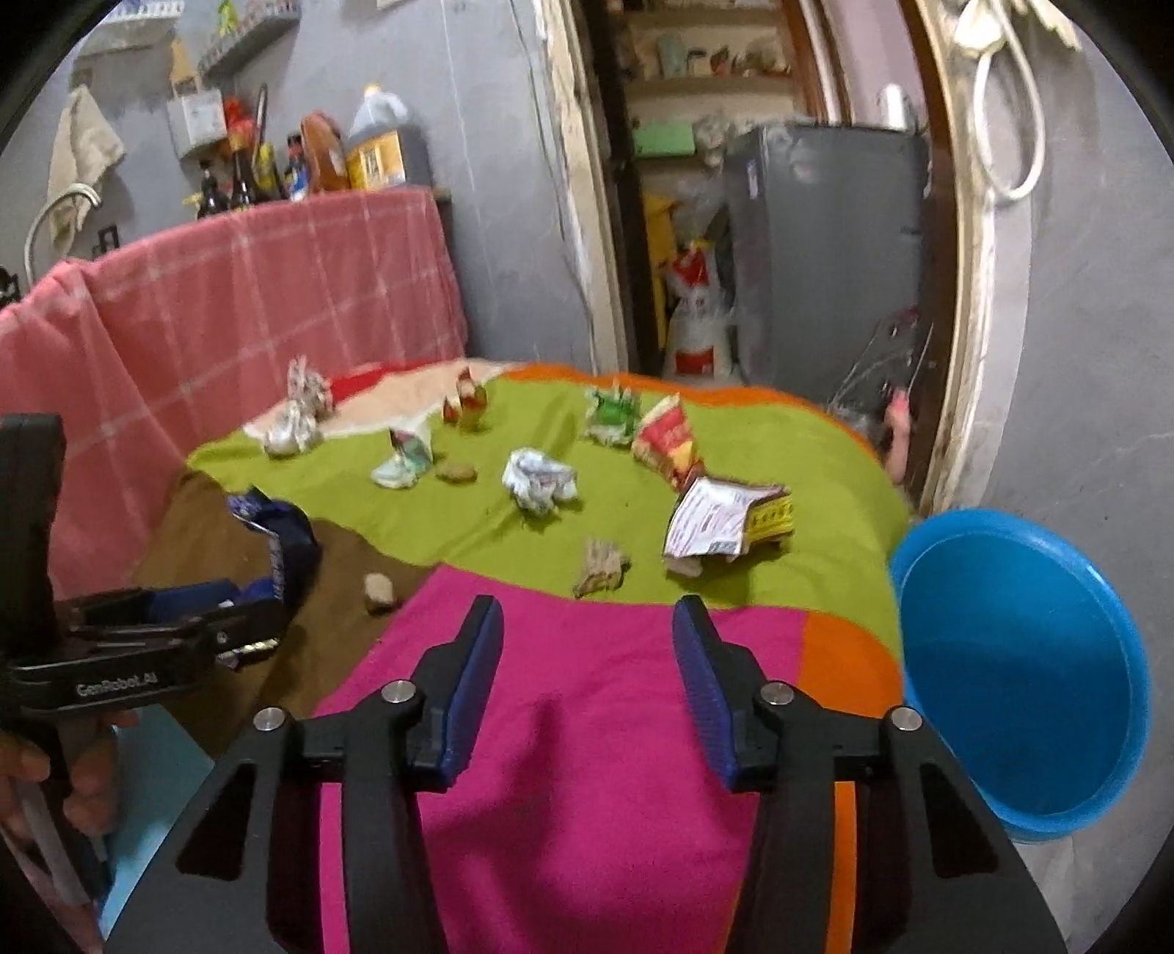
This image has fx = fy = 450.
need width of the crumpled white paper at 540,478
(in cm) Leave out the unit.
Answer:
4.4
Please tell me whether the crumpled white paper at 540,478 or the brown scrap at 600,566 is farther from the camera.
Answer:
crumpled white paper
I want to know how far the crumpled white paper at 540,478 is from the brown scrap at 600,566. (in cm) Leave out the unit.
Answer:
7.2
